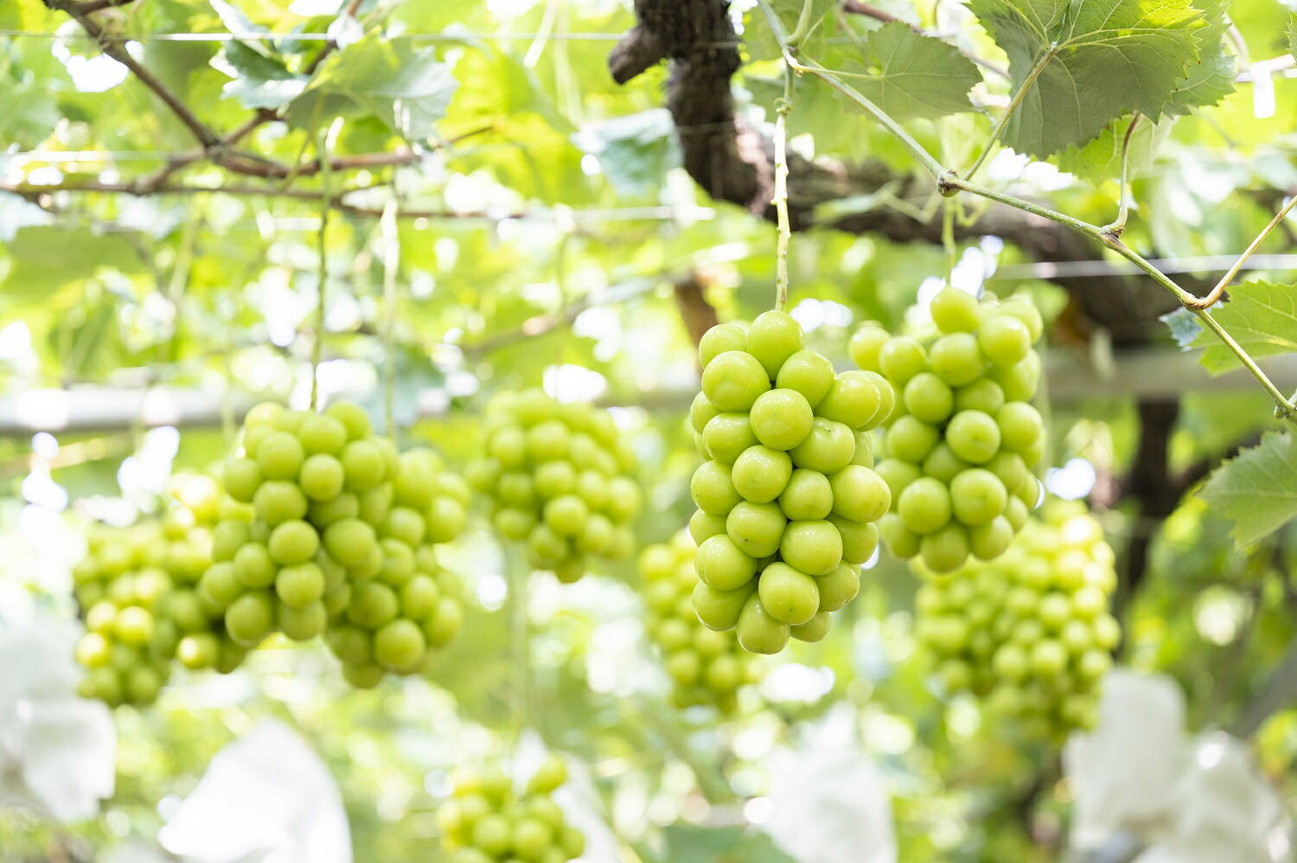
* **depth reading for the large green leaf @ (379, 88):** 110.9 cm.
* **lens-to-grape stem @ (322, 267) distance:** 108.9 cm.
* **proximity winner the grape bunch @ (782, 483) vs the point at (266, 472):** The grape bunch @ (782, 483).
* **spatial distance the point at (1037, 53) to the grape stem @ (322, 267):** 49.6 cm.
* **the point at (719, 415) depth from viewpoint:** 89.3 cm.
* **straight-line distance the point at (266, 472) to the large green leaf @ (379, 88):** 28.2 cm.
